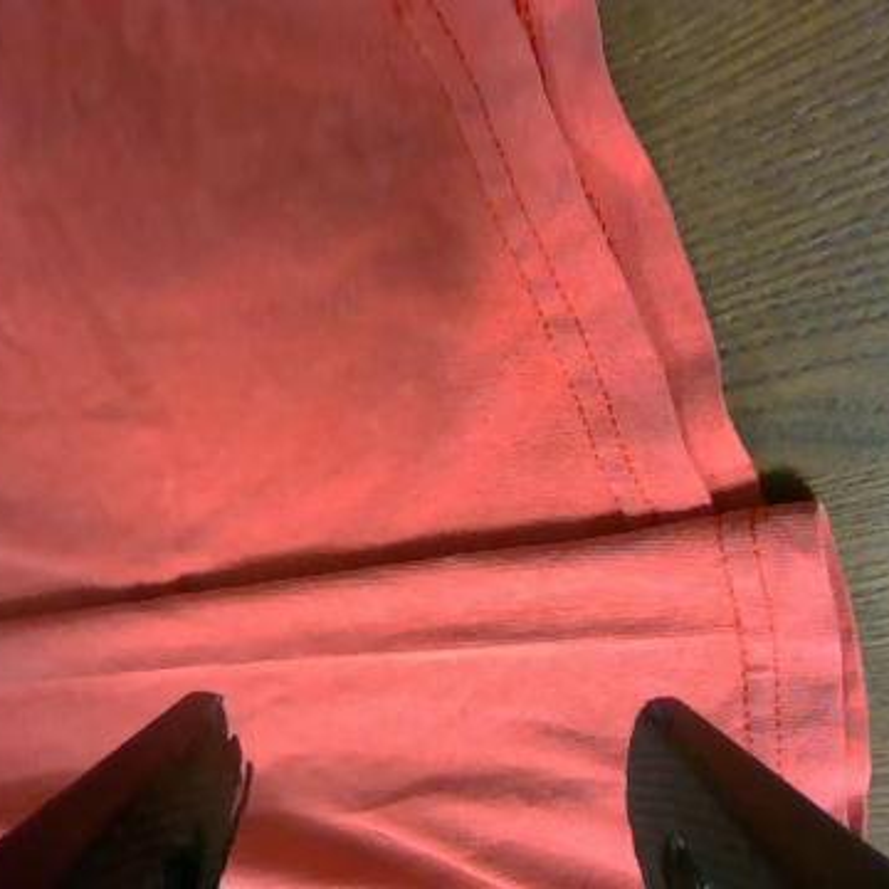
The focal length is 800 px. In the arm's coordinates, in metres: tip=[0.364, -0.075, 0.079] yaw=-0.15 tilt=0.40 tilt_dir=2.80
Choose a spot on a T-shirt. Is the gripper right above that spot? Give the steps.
T-shirt: at (186, 383)
Spot straight below the gripper: (590, 474)
Offset right in the image ~ -0.104 m
Offset up in the image ~ 0.008 m
Image right, in the arm's axes = (cos(yaw), sin(yaw)) = (cos(-0.15), sin(-0.15)) = (0.989, -0.149)
Image up, in the arm's axes = (-sin(yaw), cos(yaw)) = (0.149, 0.989)
Move = offset right * image right + offset up * image up = -0.104 * (0.989, -0.149) + 0.008 * (0.149, 0.989) = (-0.102, 0.023) m
Goal = tip + move = (0.364, -0.075) + (-0.102, 0.023) = (0.262, -0.052) m
Distance to move = sqrt((-0.102)**2 + 0.023**2) = 0.105 m
Lined up (within 0.02 m)? 0.105 >= 0.02, so no
